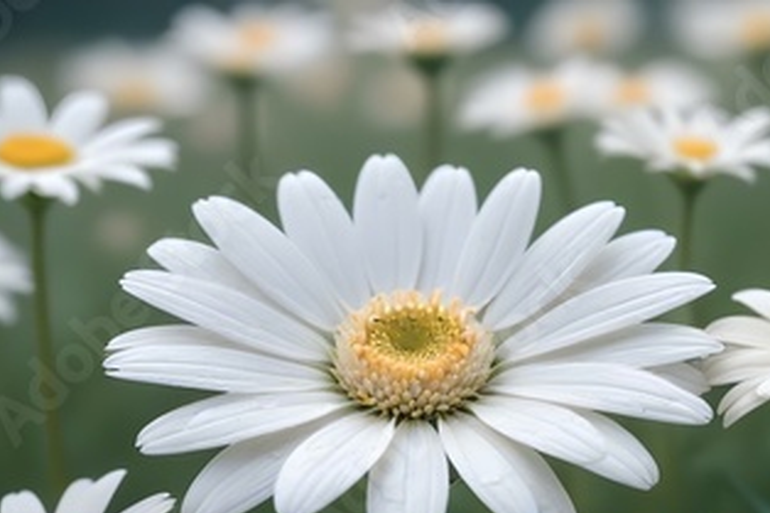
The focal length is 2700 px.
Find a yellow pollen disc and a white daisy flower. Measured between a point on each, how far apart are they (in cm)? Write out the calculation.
Yellow pollen disc: pixel (413, 354), depth ≈ 33.8 cm
White daisy flower: pixel (410, 354), depth ≈ 33.8 cm
Offset across the image ≈ 0.0 cm
Depth offset = 33.8 - 33.8 = 0.0 cm
Total distance = sqrt(offset across the image^2 + depth offset^2) = sqrt(0.0^2 + 0.0^2) = 0.0 cm
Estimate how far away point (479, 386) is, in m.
0.338
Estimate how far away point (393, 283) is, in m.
0.357
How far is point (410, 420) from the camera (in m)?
0.333
